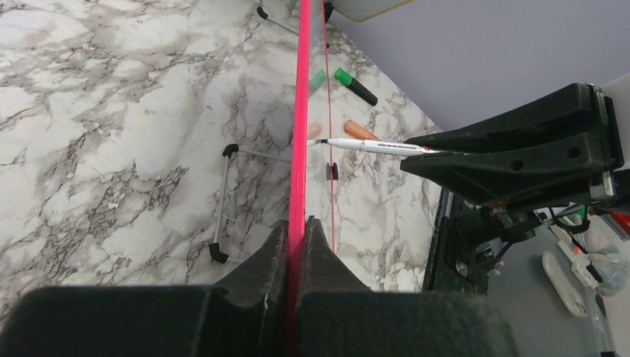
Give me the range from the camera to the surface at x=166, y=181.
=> About 370 mm from the camera.
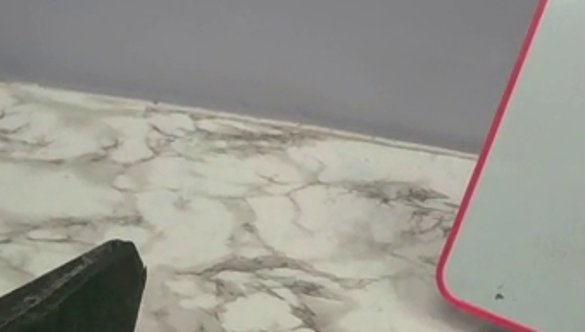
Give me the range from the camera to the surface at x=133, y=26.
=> About 727 mm from the camera.
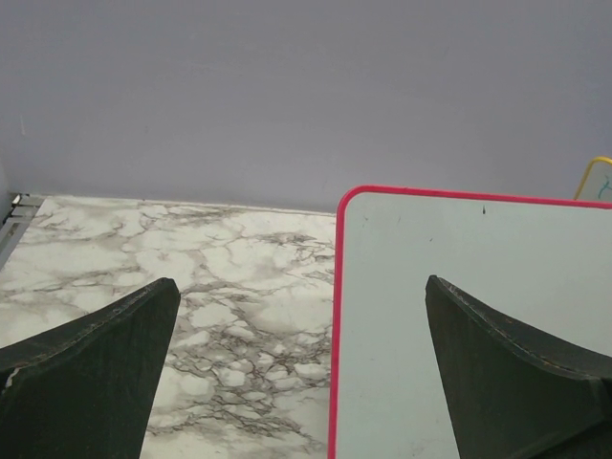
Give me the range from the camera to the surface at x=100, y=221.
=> About 649 mm from the camera.
